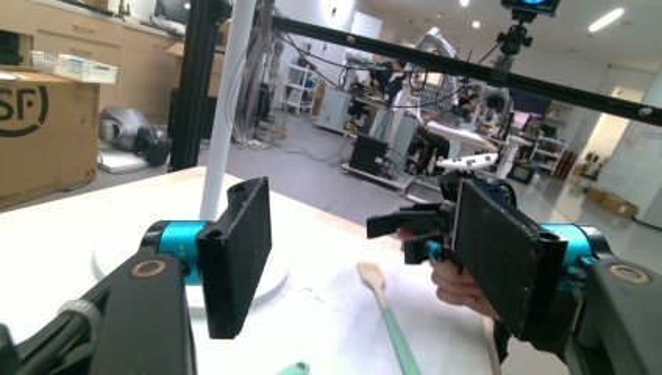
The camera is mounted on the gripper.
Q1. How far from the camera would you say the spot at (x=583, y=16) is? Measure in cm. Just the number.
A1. 500.8

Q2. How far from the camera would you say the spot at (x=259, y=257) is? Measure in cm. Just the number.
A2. 9.2

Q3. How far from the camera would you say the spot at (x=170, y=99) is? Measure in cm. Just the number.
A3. 306.0

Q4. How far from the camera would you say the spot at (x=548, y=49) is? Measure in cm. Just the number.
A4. 526.1

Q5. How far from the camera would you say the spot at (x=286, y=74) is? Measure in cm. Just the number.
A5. 479.1

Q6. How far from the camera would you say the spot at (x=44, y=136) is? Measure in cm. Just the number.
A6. 147.1

